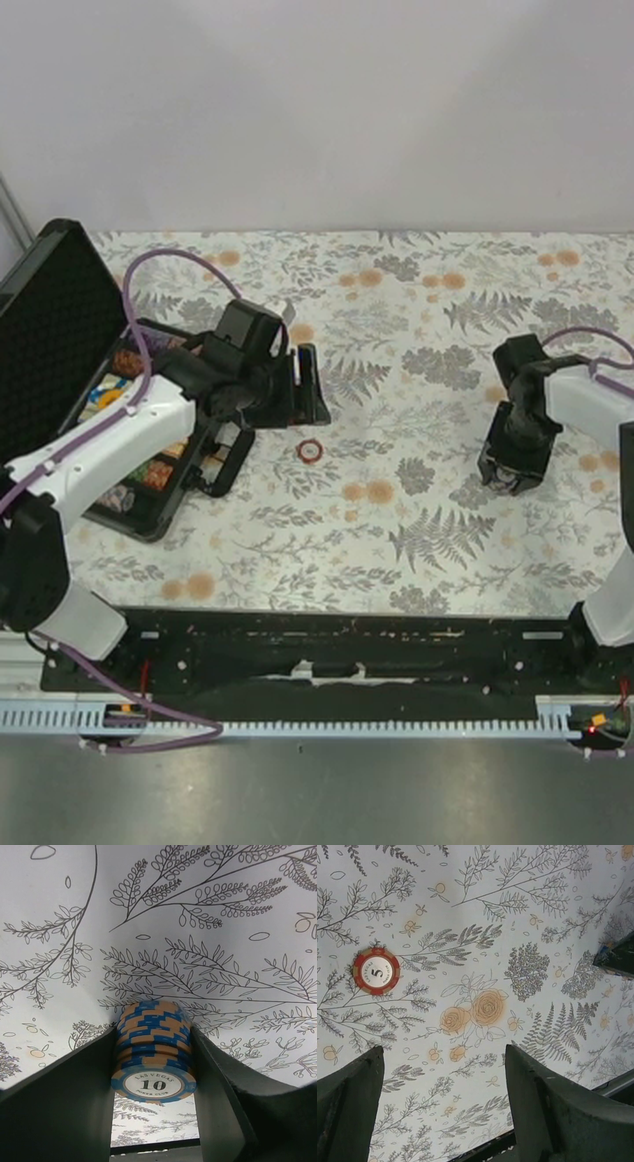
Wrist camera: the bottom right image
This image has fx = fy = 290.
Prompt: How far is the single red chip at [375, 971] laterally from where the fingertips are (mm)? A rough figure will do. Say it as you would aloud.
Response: Left fifty-eight millimetres.

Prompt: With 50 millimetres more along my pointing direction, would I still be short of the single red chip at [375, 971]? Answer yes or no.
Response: Yes.

